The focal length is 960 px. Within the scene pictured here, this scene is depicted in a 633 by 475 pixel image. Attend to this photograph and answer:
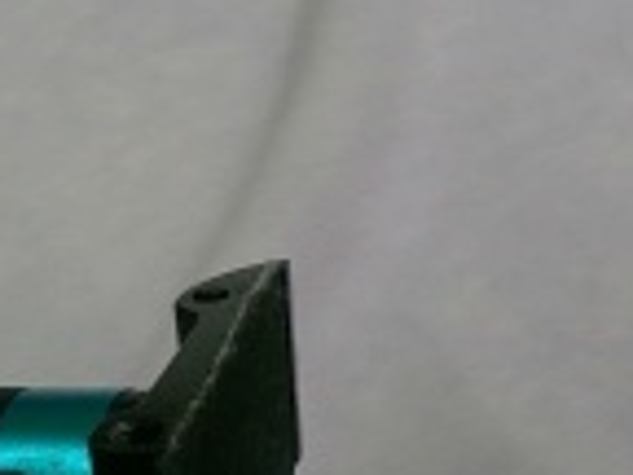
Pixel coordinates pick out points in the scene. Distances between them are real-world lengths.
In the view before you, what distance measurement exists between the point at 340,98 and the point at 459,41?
0.03 meters

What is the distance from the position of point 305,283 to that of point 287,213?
1.9 cm

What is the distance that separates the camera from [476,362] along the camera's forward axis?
0.598 feet

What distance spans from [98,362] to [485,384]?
3.02 inches

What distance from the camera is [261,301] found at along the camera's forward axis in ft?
0.31

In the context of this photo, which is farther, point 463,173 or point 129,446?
point 463,173

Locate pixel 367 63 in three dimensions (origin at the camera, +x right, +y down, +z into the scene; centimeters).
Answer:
(1.3, -4.1, 23.2)

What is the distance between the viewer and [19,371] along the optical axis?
7.80 inches

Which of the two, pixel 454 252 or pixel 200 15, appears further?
pixel 200 15

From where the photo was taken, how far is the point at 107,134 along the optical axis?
232mm

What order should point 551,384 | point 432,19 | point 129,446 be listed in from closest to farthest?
1. point 129,446
2. point 551,384
3. point 432,19

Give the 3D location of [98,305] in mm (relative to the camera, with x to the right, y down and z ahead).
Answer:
(-44, 14, 204)

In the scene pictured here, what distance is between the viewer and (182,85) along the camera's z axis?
238 mm

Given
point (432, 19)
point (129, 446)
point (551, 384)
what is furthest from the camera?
point (432, 19)

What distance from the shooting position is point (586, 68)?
0.22 metres

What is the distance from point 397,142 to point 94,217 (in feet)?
0.22

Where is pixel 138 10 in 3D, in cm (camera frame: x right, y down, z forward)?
(-4.4, -5.7, 25.6)

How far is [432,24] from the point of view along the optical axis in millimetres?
236

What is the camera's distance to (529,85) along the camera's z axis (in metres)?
0.22

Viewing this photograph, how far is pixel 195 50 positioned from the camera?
24.4 centimetres

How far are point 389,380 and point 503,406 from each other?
0.074 feet

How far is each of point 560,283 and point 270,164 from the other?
7.1 cm
